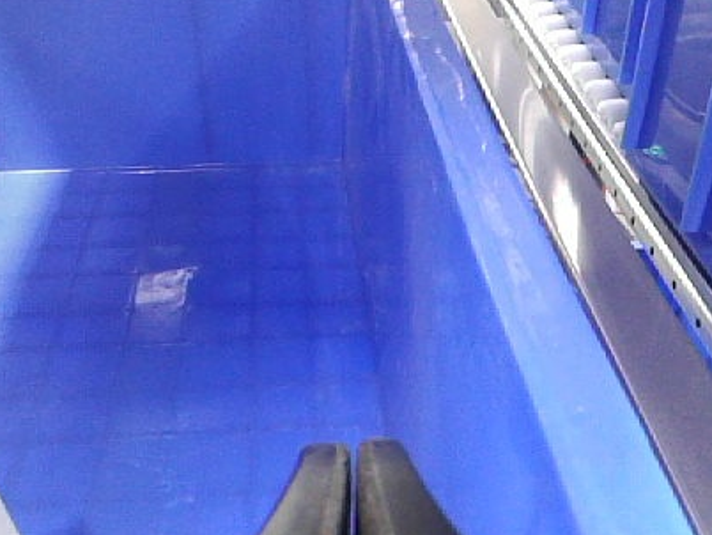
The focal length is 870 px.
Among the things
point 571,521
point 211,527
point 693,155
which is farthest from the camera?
point 693,155

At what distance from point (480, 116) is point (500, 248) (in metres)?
0.070

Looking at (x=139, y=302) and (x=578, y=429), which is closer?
(x=578, y=429)

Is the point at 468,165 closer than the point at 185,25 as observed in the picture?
Yes

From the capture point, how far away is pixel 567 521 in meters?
0.157

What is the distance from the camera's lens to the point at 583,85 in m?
0.701

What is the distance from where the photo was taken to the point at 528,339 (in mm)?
197

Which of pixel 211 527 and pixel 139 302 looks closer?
pixel 211 527

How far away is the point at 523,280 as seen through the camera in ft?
0.704

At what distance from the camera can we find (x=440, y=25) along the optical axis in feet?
1.107

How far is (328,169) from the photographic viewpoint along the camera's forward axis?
1.869 ft

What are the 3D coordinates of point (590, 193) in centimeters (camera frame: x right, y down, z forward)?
(13.7, -4.3, 51.5)

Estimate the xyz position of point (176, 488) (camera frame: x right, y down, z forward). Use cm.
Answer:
(-7.3, 8.9, 35.3)

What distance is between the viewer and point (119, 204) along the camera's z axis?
0.537 m

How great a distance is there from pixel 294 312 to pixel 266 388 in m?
0.058

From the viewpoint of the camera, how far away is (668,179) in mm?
541

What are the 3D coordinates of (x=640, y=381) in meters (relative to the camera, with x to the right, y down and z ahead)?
(0.122, 0.049, 0.379)

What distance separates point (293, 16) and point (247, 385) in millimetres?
237

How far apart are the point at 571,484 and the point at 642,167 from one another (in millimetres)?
456

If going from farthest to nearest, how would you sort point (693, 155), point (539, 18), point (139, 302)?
point (539, 18)
point (693, 155)
point (139, 302)

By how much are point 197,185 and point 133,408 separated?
0.661 feet

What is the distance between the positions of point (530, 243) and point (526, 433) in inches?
2.36

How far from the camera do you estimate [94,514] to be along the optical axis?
1.121 ft
